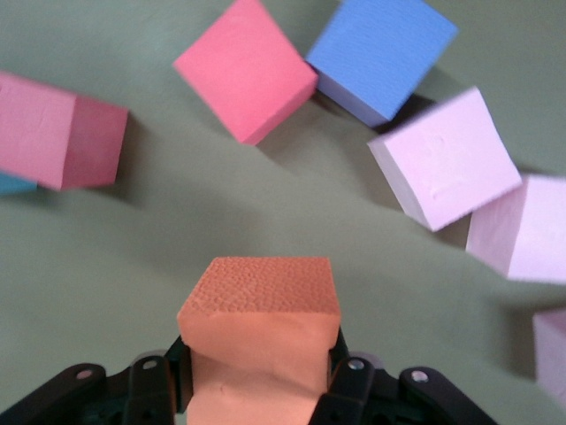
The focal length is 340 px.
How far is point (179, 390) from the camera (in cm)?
12.3
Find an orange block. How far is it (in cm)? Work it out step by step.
Position in the image: (258, 319)
Edge pixels: (184, 341), (335, 341)
Size in the image = 335 - 184 = 151 px
Physical size ≈ 5.8 cm
Depth = focal length × physical size / size in the image = 340 × 5.8 / 151 = 13.1 cm
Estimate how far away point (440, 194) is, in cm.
20.3
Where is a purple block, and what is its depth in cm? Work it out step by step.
Position in the image: (517, 232)
Edge pixels: (516, 189), (516, 279)
Size in the image = 279 - 189 = 90 px
Physical size ≈ 5.5 cm
Depth = focal length × physical size / size in the image = 340 × 5.5 / 90 = 20.8 cm
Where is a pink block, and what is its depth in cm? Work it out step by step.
Position in the image: (242, 66)
Edge pixels: (209, 105), (285, 38)
Size in the image = √((285 - 209)² + (105 - 38)²) = 101 px
Physical size ≈ 5.8 cm
Depth = focal length × physical size / size in the image = 340 × 5.8 / 101 = 19.5 cm
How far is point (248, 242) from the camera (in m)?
0.279
